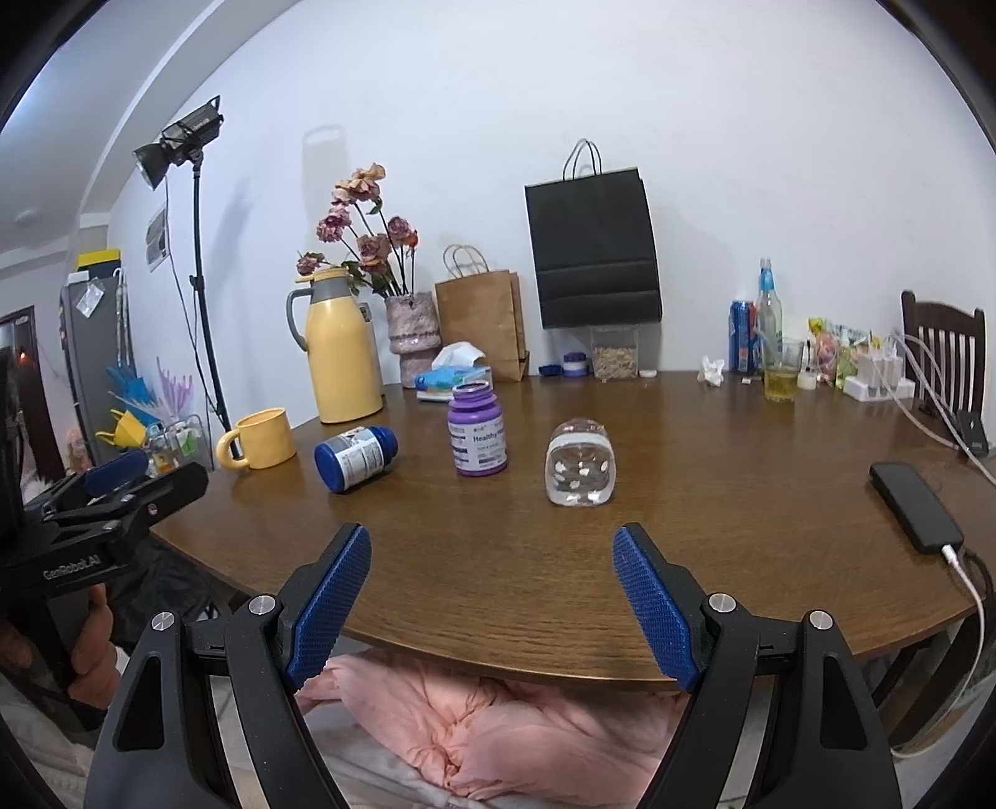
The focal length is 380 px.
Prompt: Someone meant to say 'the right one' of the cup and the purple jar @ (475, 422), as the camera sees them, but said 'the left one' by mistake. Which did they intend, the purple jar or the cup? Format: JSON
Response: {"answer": "the purple jar"}

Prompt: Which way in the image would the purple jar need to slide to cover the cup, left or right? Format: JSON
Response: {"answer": "left"}

